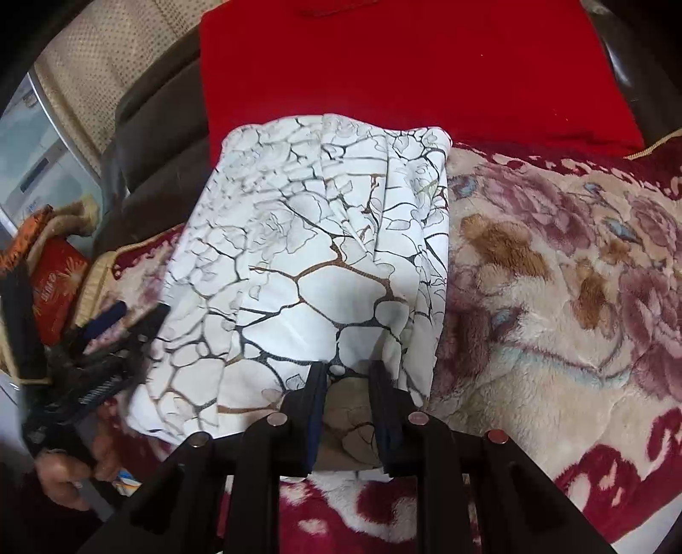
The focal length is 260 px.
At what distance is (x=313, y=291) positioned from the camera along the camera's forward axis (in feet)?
0.423

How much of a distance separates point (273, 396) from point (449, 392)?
9.8cm

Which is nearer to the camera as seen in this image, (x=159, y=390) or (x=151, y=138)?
(x=159, y=390)

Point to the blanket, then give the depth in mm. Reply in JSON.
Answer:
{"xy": [554, 277], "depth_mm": 137}

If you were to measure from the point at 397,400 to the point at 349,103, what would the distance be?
39.2cm

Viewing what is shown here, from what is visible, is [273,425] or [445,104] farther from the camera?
[445,104]

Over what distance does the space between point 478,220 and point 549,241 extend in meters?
0.064

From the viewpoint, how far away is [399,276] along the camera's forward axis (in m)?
0.140

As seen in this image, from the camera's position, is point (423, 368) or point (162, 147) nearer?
point (423, 368)

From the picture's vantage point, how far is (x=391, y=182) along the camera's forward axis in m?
0.182

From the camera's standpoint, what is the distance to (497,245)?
16.7 cm

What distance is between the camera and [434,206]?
182mm

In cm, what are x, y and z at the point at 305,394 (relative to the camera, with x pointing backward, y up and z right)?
(-9.3, -3.6, -1.5)

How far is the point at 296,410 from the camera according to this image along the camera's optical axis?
84 millimetres

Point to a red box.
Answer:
(56, 286)

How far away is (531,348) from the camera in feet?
0.394

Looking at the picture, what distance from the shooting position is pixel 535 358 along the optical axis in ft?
0.379

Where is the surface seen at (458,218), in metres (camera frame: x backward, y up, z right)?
(-0.196, 0.067, 0.095)

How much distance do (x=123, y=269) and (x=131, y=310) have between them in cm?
24.3
